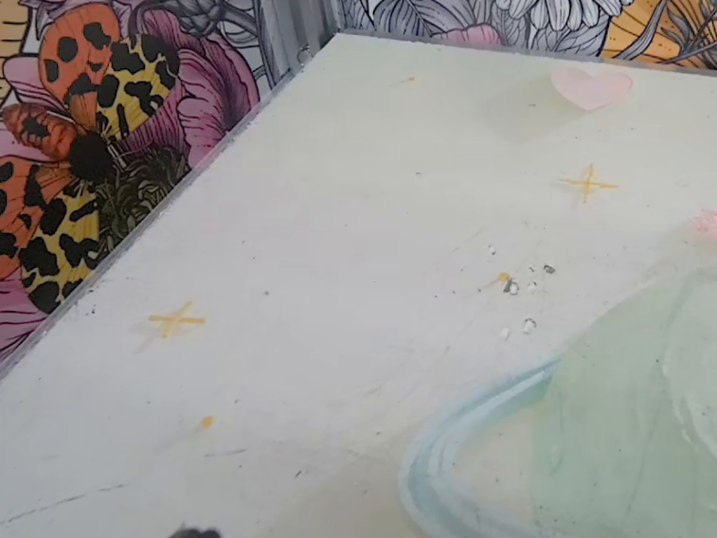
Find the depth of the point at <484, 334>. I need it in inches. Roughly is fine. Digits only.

10

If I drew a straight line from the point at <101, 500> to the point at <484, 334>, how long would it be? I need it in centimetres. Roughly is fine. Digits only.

14

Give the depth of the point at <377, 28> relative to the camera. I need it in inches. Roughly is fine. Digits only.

20

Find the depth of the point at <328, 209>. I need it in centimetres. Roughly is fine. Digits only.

33

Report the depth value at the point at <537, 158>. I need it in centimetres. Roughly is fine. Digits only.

33

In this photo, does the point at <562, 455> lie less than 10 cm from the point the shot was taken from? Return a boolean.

False

